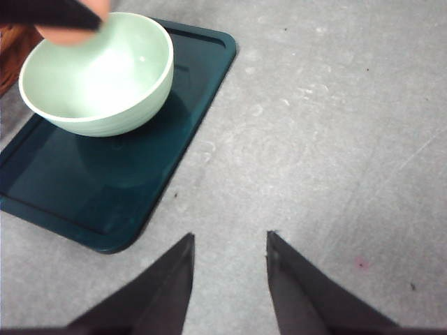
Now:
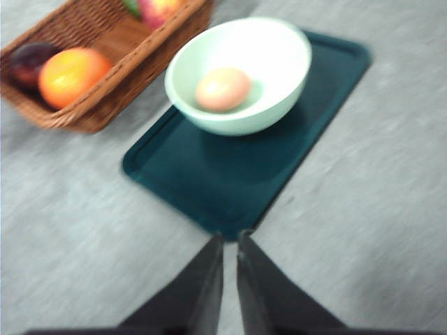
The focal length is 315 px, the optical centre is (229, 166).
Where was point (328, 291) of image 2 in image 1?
[218, 277]
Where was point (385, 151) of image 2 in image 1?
[258, 133]
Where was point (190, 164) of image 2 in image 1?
[62, 175]
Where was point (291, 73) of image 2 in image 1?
[159, 66]
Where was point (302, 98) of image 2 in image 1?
[175, 91]
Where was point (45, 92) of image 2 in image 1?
out of view
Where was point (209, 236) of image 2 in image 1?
[91, 253]
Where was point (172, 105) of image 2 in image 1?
[35, 113]
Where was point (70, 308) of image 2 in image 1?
out of view
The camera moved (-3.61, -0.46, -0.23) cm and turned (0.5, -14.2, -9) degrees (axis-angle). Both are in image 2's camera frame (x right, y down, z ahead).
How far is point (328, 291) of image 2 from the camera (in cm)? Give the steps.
In image 1: (218, 277)
Lens distortion: small
Without the rotation = (218, 277) rotated by (-0.5, 14.2, 9) degrees = (279, 285)
Shift in x = 279 - 328 = -49 px
Pixels from centre = 279 - 229 = 50 px
Depth = (focal length * move right - pixels from centre * move ahead) / shift = (315 * (-3.61) - 50 * (-0.23)) / (-49) = (-1137.15 - (-11.5)) / (-49) = -1125.65 / (-49) = 23.0 cm
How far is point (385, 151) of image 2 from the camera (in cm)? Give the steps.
In image 1: (258, 133)
Lens distortion: small
Without the rotation = (258, 133) rotated by (-0.5, 14.2, 9) degrees = (345, 146)
Shift in x = 345 - 385 = -40 px
Pixels from centre = 345 - 229 = 116 px
Depth = (focal length * move right - pixels from centre * move ahead) / shift = (315 * (-3.61) - 116 * (-0.23)) / (-40) = (-1137.15 - (-26.68)) / (-40) = -1110.47 / (-40) = 27.8 cm
